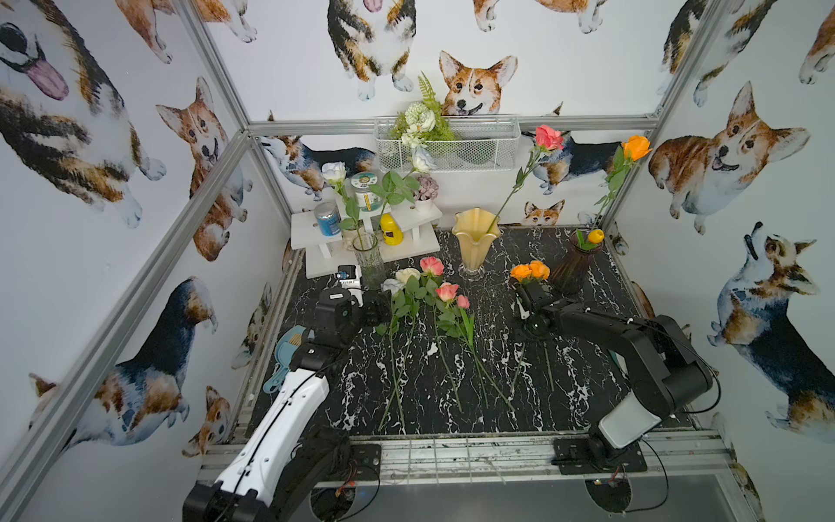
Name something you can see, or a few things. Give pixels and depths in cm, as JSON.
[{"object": "small pink tulip", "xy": [464, 302], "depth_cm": 99.5}, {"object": "clear glass cylinder vase", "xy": [369, 257], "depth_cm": 98.9}, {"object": "blue tin can", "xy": [328, 214], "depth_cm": 95.4}, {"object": "white wire mesh basket", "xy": [479, 142], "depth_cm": 86.3}, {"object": "pink succulent in white pot", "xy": [423, 198], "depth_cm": 100.7}, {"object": "white green lidded jar", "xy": [366, 200], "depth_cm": 93.5}]
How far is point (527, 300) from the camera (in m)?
0.786
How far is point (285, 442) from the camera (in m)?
0.453
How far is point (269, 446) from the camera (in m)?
0.441
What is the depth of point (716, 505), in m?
0.714
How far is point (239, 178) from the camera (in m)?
0.930
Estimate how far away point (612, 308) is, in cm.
102.1
